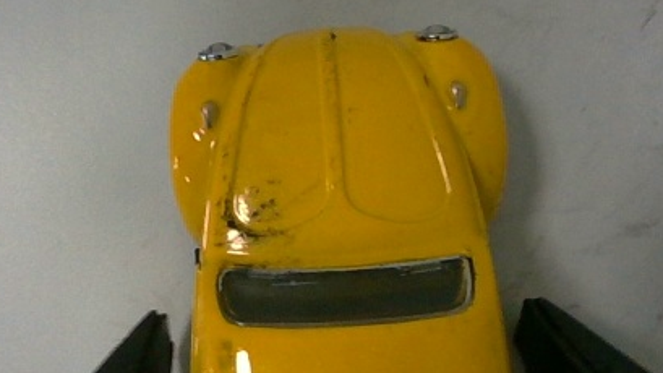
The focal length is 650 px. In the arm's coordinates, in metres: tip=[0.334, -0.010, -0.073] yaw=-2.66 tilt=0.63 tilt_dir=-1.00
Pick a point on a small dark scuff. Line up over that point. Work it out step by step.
Small dark scuff: pixel (256, 208)
Going straight down, the gripper lands at: (315, 321)
Error right in the picture: about -0.008 m
Error up in the picture: about 0.017 m
Picture right, in the arm's axes = (cos(yaw), sin(yaw)) = (cos(-2.66), sin(-2.66)) = (-0.886, -0.463)
Picture up, in the arm's axes = (-sin(yaw), cos(yaw)) = (0.463, -0.886)
Move = error right * picture right + error up * picture up = -0.008 * (-0.886, -0.463) + 0.017 * (0.463, -0.886) = (0.015, -0.011) m
Target = tip + move = (0.334, -0.010) + (0.015, -0.011) = (0.349, -0.021) m
Length of the move = sqrt(0.015^2 + (-0.011)^2) = 0.019 m
Lined up before moving (within 0.02 m)? 0.019 < 0.02, so yes
